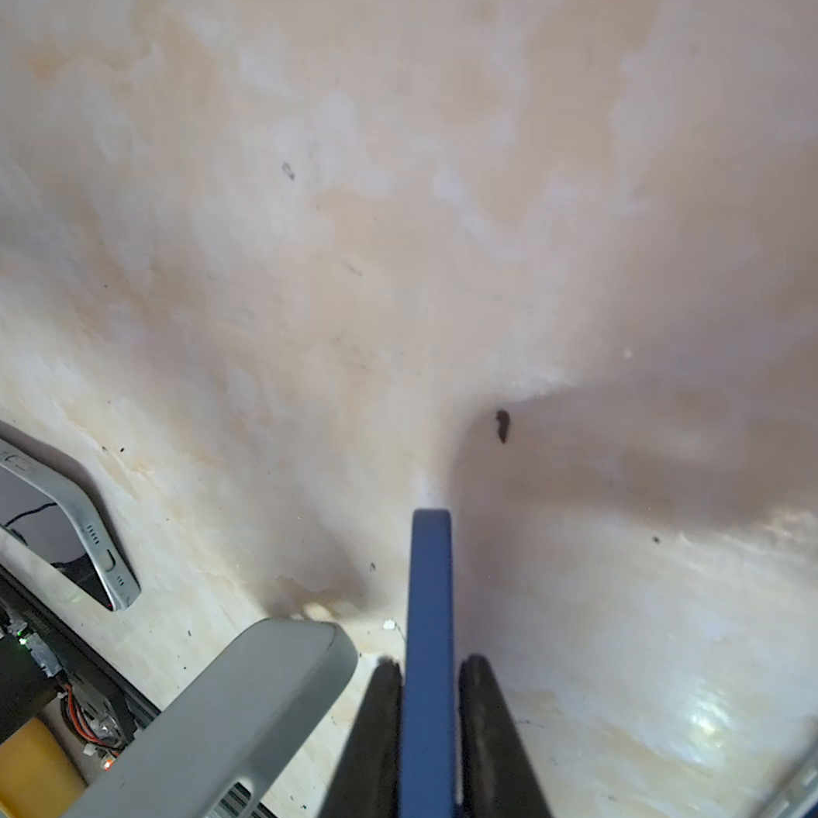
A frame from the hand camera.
In order to align with the phone at column 36, row 501, should the arm translate left or right?
left
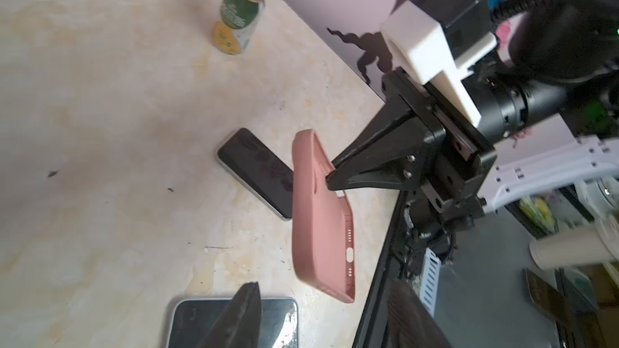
In order to align with the bare dark phone at column 247, row 158, should the arm translate left or right?
left
